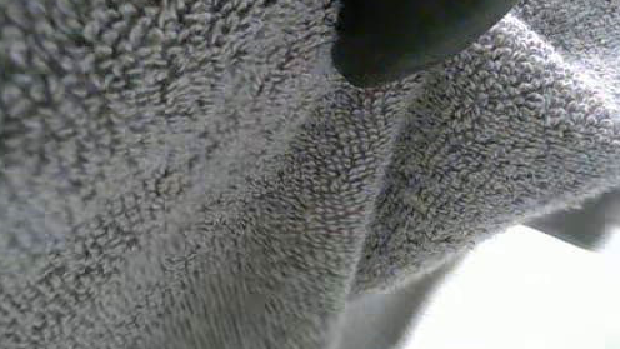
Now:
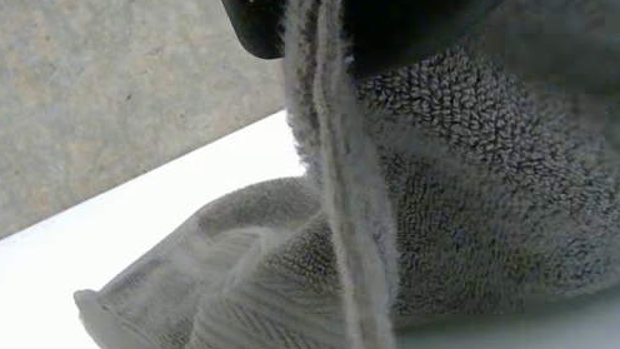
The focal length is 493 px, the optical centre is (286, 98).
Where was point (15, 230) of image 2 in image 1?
out of view
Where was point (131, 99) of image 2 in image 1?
out of view
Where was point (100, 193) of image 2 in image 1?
out of view
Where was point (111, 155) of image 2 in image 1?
out of view
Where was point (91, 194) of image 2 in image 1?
out of view
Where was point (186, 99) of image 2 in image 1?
out of view
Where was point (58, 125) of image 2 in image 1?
out of view
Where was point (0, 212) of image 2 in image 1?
out of view
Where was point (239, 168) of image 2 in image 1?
out of view
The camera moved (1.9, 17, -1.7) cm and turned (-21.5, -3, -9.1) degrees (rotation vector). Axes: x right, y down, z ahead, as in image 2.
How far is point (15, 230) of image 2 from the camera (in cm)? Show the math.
Match in image 1: out of view, so can't triangulate
Estimated depth ≈ 59.2 cm
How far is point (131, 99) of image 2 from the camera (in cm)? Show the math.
Match in image 1: out of view, so can't triangulate
Estimated depth ≈ 62.8 cm
